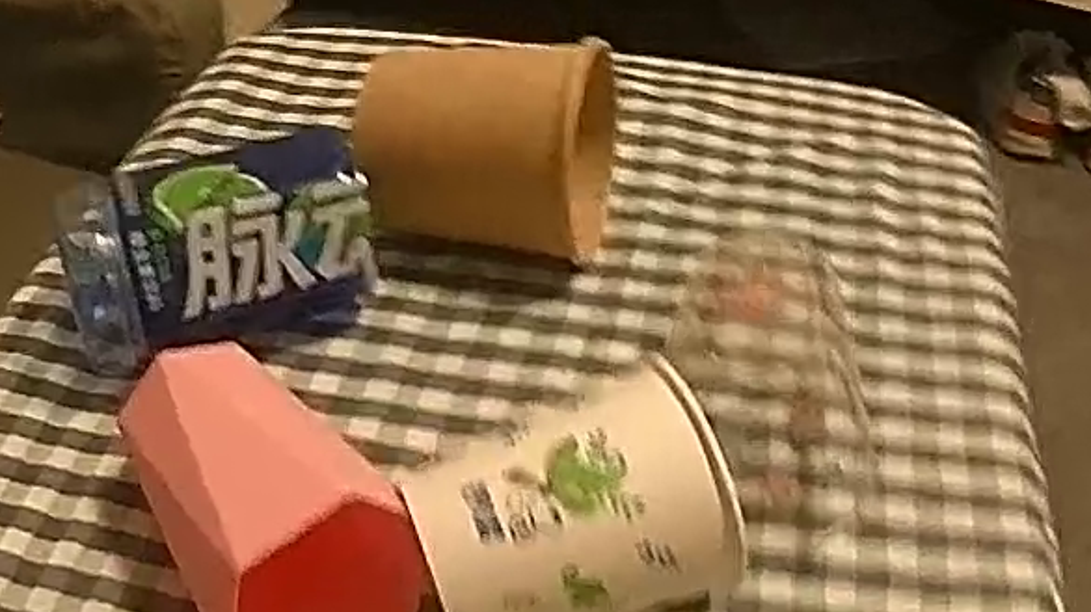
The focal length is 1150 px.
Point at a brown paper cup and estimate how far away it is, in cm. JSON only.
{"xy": [475, 144], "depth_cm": 40.6}
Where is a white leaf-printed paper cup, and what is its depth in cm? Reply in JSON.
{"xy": [600, 514], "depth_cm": 28.7}
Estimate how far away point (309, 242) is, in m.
0.377
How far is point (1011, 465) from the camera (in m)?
0.375
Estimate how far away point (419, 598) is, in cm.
30.7
